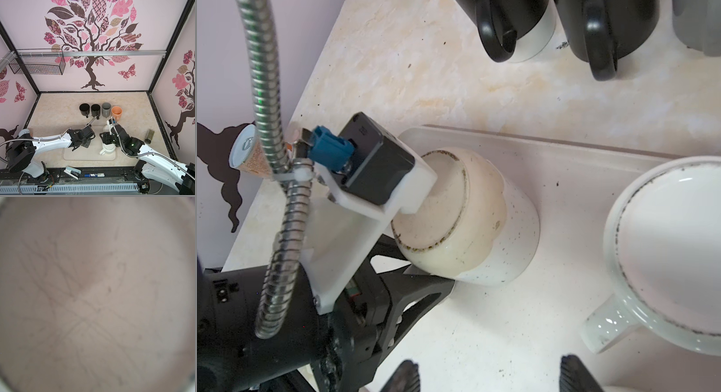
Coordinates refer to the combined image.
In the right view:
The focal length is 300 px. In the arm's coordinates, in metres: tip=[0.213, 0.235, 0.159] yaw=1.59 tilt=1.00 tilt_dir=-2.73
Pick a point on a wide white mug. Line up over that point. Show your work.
Wide white mug: pixel (714, 250)
Spot straight below the gripper: (589, 358)
Gap right in the image ~ 0.076 m
Gap up in the image ~ 0.042 m
Image right, in the arm's axes = (cos(yaw), sin(yaw)) = (cos(1.59), sin(1.59)) = (-0.019, 1.000)
Image up, in the arm's axes = (-sin(yaw), cos(yaw)) = (-1.000, -0.019)
Move = gap right * image right + gap up * image up = 0.076 * (-0.019, 1.000) + 0.042 * (-1.000, -0.019) = (-0.043, 0.075) m
Target = tip + move = (0.213, 0.235) + (-0.043, 0.075) = (0.170, 0.310) m
Length of the move = sqrt((-0.043)**2 + 0.075**2) = 0.086 m
Already lined up (within 0.02 m)? 0.086 >= 0.02, so no
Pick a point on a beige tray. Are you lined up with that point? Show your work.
Beige tray: pixel (513, 320)
Spot straight below the gripper: (589, 358)
Gap right in the image ~ -0.058 m
Gap up in the image ~ 0.026 m
Image right, in the arm's axes = (cos(yaw), sin(yaw)) = (cos(1.59), sin(1.59)) = (-0.019, 1.000)
Image up, in the arm's axes = (-sin(yaw), cos(yaw)) = (-1.000, -0.019)
Move = gap right * image right + gap up * image up = -0.058 * (-0.019, 1.000) + 0.026 * (-1.000, -0.019) = (-0.025, -0.058) m
Target = tip + move = (0.213, 0.235) + (-0.025, -0.058) = (0.188, 0.177) m
Length of the move = sqrt((-0.025)**2 + (-0.058)**2) = 0.063 m
Lined up (within 0.02 m)? 0.063 >= 0.02, so no
